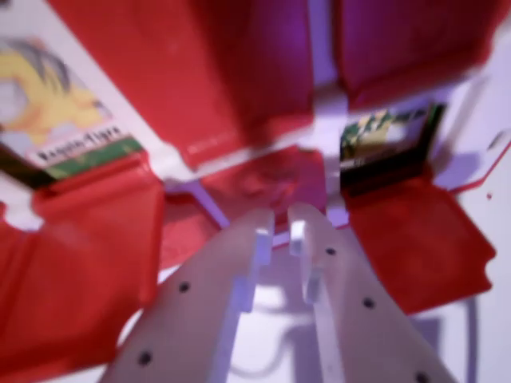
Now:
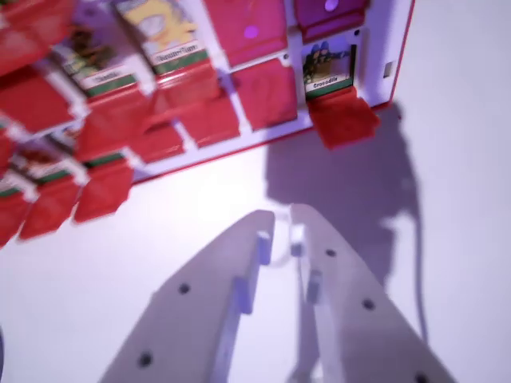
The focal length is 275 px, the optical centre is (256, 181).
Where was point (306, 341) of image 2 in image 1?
out of view
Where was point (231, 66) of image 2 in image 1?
[194, 167]
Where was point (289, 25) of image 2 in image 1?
[320, 82]
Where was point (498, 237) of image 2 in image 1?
out of view
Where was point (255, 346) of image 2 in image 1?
out of view
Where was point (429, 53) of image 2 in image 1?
out of view
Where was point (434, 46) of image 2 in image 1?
out of view
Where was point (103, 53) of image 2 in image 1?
out of view
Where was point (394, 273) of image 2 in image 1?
out of view
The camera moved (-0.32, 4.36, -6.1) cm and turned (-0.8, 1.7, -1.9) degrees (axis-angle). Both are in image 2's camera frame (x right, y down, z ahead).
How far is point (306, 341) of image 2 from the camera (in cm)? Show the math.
Match in image 1: out of view, so can't triangulate
Estimated depth ≈ 19.2 cm
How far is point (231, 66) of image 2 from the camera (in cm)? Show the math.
Match in image 1: (194, 167)
Lens distortion: small
Corrected for the turn = (194, 167) rotated by (0.8, -1.7, 1.9) degrees = (186, 161)
Parallax in y = 161 - 66 = 95 px
Pixels from centre = 161 - 181 = -20 px
Depth = (focal length * move down - pixels from centre * move ahead) / parallax = (275 * 4.36 - (-20) * (-6.1)) / 95 = (1199 - 122) / 95 = 1077 / 95 = 11.3 cm
